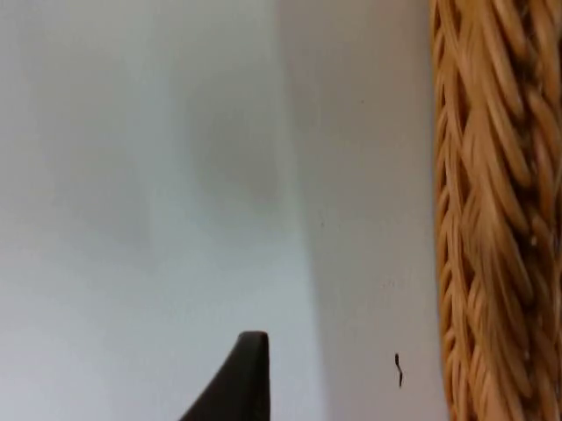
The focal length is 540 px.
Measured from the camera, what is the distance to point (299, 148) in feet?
0.533

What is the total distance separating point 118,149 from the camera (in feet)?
0.501

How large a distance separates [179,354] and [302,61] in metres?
0.097

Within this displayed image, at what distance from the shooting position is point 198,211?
16.0 centimetres

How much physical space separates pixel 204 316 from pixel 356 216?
0.189 ft

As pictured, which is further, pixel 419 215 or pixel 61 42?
pixel 419 215

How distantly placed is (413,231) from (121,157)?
0.094 meters

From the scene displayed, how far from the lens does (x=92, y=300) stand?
0.160 meters

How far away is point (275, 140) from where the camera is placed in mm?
160

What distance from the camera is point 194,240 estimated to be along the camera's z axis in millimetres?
162

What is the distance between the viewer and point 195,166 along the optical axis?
0.157 metres

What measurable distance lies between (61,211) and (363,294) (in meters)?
0.097

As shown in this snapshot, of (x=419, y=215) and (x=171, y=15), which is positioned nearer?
(x=171, y=15)

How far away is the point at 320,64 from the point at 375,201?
0.046 meters

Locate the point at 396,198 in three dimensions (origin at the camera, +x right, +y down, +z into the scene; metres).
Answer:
(0.036, -0.007, 0.174)

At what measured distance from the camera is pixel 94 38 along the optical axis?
146 millimetres

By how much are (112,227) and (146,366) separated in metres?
0.045

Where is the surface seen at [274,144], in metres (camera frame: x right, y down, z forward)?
(-0.003, -0.023, 0.161)

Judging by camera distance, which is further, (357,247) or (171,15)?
(357,247)

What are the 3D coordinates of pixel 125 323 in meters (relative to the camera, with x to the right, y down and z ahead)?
(-0.048, 0.031, 0.164)

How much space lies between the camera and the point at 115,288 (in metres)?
0.161
